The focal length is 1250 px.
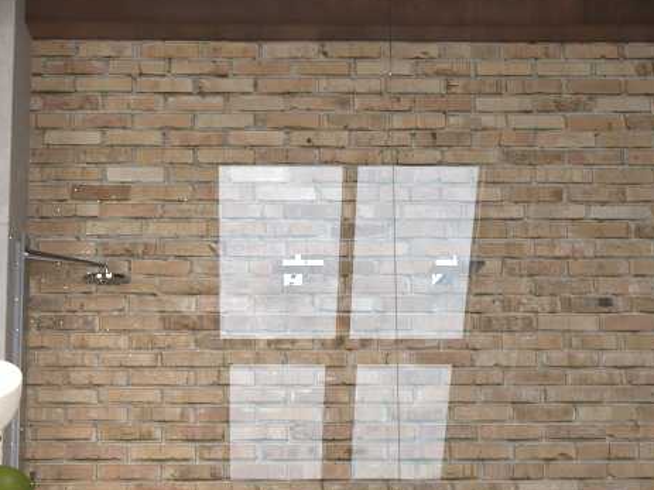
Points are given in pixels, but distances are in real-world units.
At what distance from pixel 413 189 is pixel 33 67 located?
4.47 ft

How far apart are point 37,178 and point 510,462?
184 centimetres

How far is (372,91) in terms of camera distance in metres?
4.34

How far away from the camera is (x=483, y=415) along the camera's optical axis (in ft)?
13.6

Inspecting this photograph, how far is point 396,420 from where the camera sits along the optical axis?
411 cm

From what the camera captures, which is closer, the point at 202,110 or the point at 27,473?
the point at 27,473

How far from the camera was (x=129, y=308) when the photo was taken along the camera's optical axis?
162 inches

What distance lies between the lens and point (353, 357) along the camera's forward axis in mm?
4146

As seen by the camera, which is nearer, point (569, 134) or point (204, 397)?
point (204, 397)

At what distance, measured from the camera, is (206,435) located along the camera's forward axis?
406cm

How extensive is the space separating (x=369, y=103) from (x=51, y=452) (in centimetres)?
159

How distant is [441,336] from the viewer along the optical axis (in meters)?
4.18

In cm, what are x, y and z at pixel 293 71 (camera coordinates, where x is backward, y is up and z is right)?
(-434, 60, -12)

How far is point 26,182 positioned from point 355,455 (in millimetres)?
1429

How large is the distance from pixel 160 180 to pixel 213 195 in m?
0.19

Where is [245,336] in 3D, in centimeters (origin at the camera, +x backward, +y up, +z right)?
(-414, -30, -27)

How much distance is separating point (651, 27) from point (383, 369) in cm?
153

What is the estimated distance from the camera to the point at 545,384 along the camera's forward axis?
417 cm

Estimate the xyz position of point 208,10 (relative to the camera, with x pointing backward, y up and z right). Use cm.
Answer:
(-436, 81, -41)

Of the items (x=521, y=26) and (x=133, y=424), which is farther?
(x=521, y=26)

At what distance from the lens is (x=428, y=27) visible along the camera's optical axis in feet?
14.5
